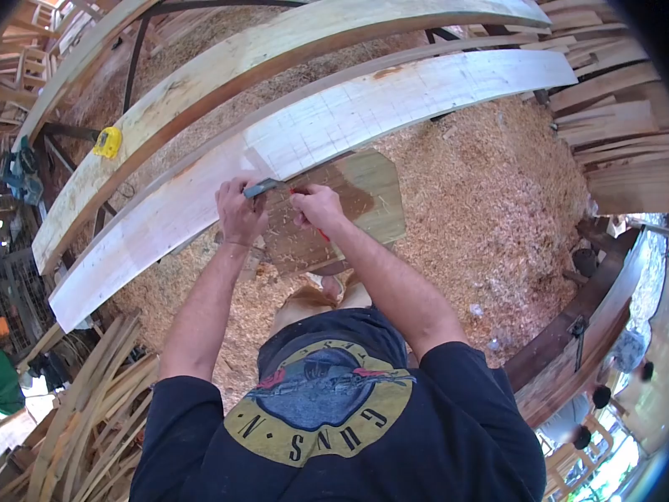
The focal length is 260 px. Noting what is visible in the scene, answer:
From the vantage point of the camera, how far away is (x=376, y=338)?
1.814ft

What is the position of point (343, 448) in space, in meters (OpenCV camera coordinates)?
(0.013, 0.188, 0.194)

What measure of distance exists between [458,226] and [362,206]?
85.6cm

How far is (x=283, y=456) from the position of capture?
177mm

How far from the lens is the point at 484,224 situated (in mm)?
1289

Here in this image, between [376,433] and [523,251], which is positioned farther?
[523,251]

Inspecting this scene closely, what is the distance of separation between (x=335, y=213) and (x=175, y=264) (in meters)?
1.320

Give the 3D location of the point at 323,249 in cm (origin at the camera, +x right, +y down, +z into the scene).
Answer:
(-3.0, -0.5, 72.9)

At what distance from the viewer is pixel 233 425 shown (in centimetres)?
20.2

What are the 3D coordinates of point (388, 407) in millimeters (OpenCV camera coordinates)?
(60, 162, 229)

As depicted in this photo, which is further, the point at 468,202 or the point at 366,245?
the point at 468,202

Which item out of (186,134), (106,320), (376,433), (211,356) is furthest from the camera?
(106,320)

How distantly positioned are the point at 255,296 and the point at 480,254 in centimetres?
130.9

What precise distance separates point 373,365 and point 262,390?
159mm

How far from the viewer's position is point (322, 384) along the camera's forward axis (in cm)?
28.4

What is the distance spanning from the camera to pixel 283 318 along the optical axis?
675 mm

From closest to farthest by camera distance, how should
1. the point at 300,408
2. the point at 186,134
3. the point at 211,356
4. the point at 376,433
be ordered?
the point at 376,433, the point at 300,408, the point at 211,356, the point at 186,134

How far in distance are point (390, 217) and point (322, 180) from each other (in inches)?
8.45

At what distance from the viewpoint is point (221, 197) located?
0.442 meters

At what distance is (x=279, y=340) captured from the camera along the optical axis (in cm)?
57.1

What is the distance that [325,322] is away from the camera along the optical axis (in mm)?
582

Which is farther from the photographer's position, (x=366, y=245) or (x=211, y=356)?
(x=366, y=245)

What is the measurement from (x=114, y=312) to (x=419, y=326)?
201.1 cm
